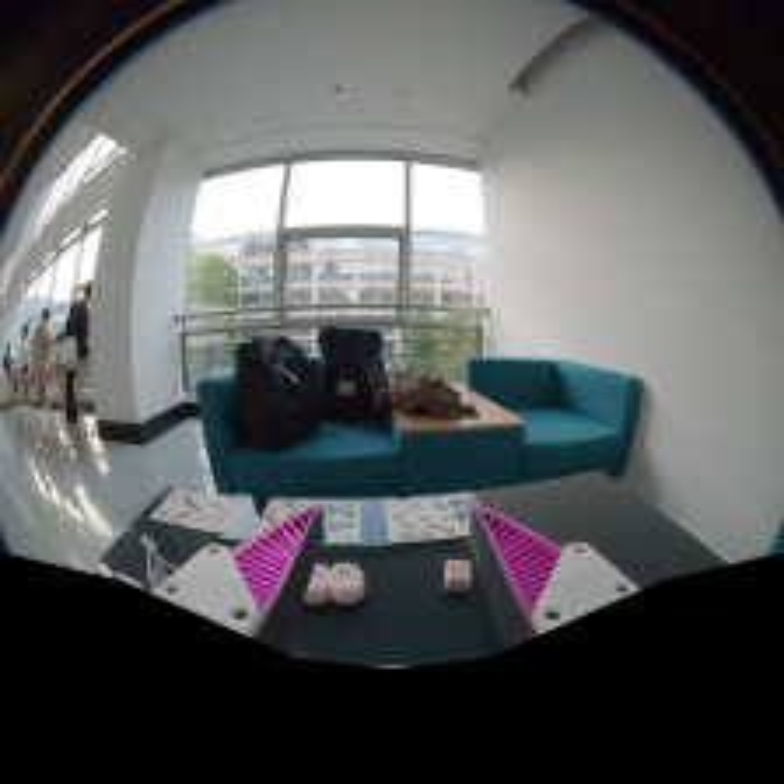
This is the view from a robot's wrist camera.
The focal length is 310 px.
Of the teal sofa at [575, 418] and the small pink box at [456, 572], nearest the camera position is the small pink box.
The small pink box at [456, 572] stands 35 millimeters high.
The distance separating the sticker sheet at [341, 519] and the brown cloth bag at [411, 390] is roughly 598 millimeters.
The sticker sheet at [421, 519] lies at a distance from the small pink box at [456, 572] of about 198 millimeters.
